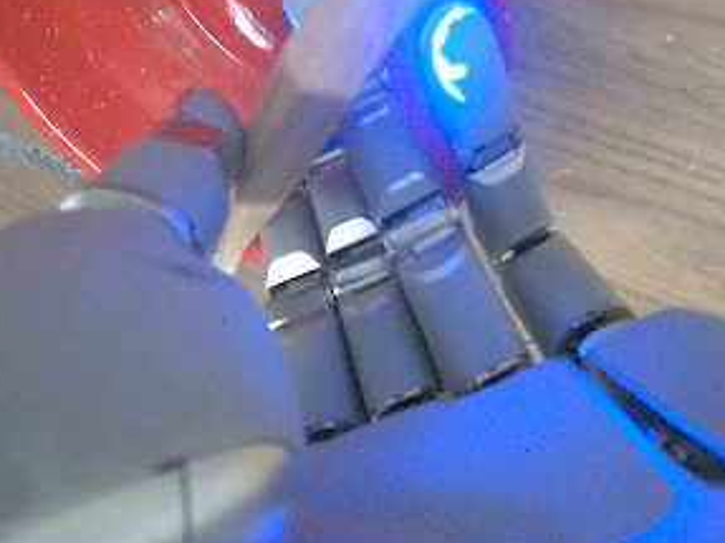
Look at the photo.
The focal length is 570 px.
Tell me the distance between the camera and the point at column 572, row 8. Tell me briefly.
Looks like 16.2 centimeters.
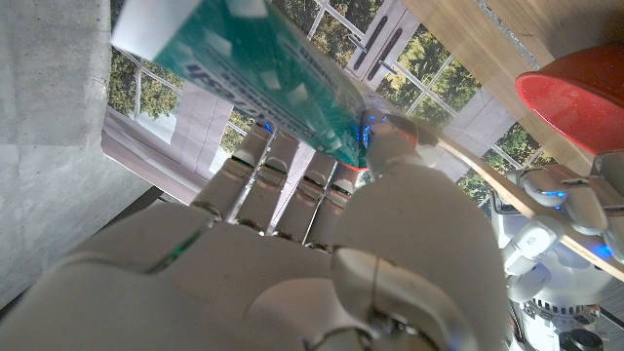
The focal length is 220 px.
Tell me the distance between the camera and the point at column 354, row 72. Tell me briefly.
Looks like 58.1 centimeters.
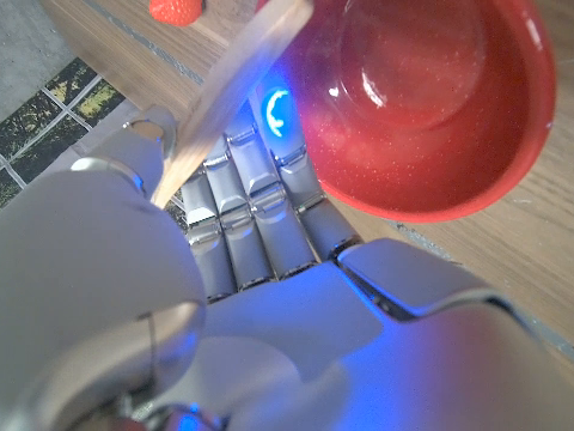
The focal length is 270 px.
Tell me the distance between the camera and the red bowl located at column 422, row 108. Tell me briefly.
Looks like 19.6 centimeters.
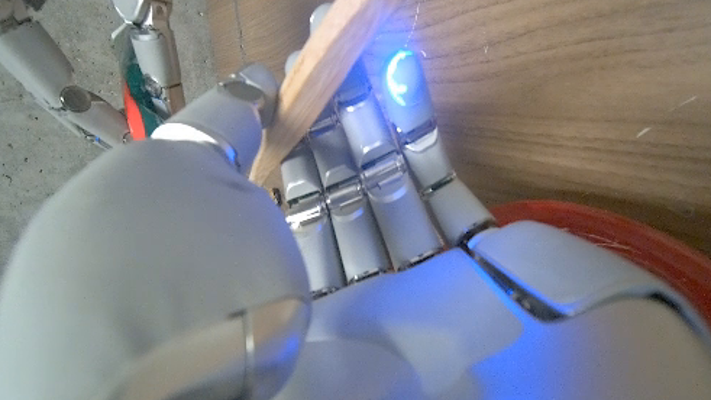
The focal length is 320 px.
Tell me the distance between the camera and the point at column 10, row 106. Tell me briefly.
Looks like 60.4 centimeters.
